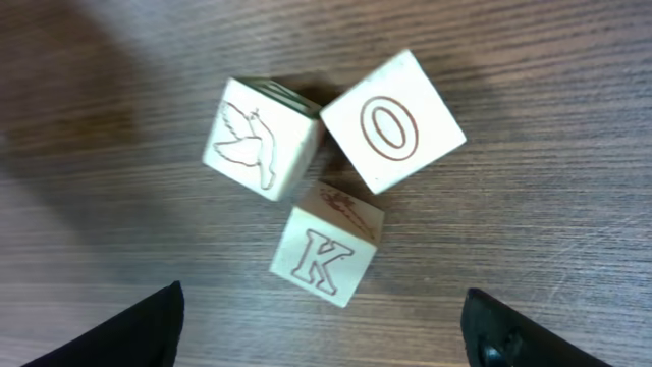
Estimate how far from the lens the spot at pixel (518,151) is. [centimeters] Number only. Answer: 11.3
what depth is the spot at pixel (289,103) at
[centimeters] Number only. Answer: 10.2
Please estimate how far the spot at pixel (230,52) lies from the spot at pixel (289,103). [centimeters] Number only. Answer: 4.3
Compare the depth of the spot at pixel (569,30) and the spot at pixel (230,52). Which is farther? Answer: spot at pixel (230,52)
Can you tell how far the spot at pixel (141,140) is from the camera (centimeters)? Number only. Answer: 14.7
Give the 3D distance separating the spot at pixel (141,140) and the spot at pixel (432,25). [centimeters] Number only. Answer: 12.8
How far does the spot at pixel (432,25) lie from the point of view of this shot (centimeters)? Number only. Answer: 10.8
What's the camera depth reading for the spot at pixel (343,246) (centimeters)? Number only. Answer: 10.6
